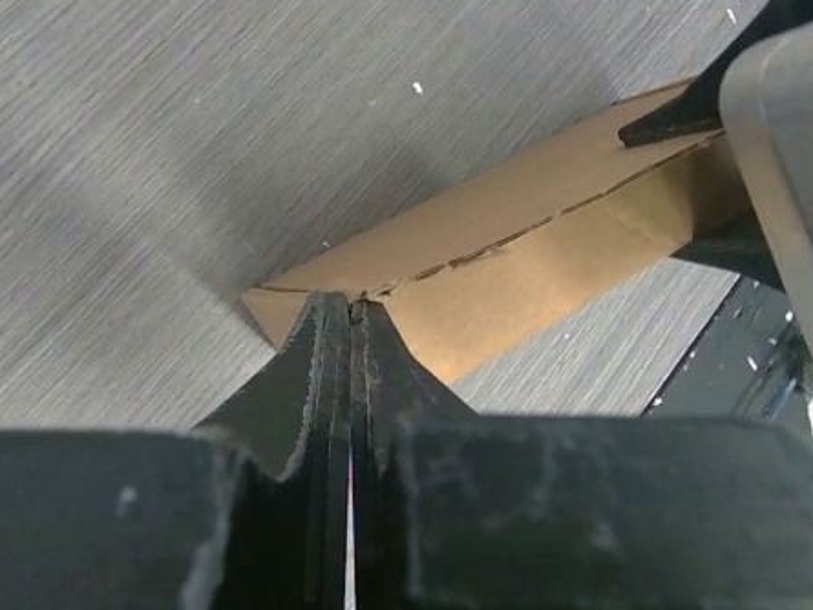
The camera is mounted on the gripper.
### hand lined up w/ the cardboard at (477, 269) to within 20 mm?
no

